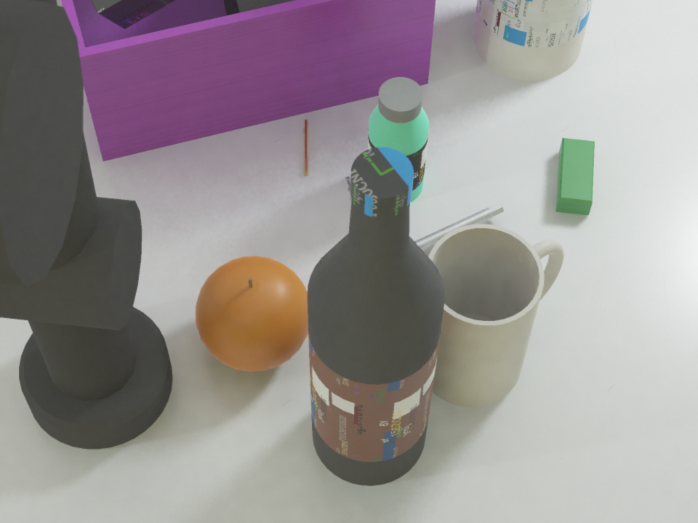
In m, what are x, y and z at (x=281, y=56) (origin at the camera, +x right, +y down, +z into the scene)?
(-0.049, -0.149, 0.966)

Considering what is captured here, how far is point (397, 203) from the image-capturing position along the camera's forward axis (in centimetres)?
63.3

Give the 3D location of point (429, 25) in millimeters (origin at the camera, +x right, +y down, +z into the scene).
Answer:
(60, -176, 987)

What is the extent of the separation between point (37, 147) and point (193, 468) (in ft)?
1.828

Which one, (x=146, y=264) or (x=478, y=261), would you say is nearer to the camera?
(x=478, y=261)

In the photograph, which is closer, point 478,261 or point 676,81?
point 478,261

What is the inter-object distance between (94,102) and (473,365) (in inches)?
13.06

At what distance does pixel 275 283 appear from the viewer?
869mm

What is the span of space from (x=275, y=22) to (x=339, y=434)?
30.2 cm

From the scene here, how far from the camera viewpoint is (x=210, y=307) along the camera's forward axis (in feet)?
2.849

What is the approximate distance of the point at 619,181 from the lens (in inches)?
39.35

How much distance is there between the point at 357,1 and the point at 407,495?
0.347 meters

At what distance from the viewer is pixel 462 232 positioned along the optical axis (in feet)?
2.754

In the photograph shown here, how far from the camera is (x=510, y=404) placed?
0.902 m

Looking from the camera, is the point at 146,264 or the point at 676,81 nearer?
the point at 146,264

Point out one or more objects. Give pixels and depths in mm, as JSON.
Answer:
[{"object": "mug", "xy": [488, 291], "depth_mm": 904}]

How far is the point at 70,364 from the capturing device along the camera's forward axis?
2.683ft

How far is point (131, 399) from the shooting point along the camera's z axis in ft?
2.831
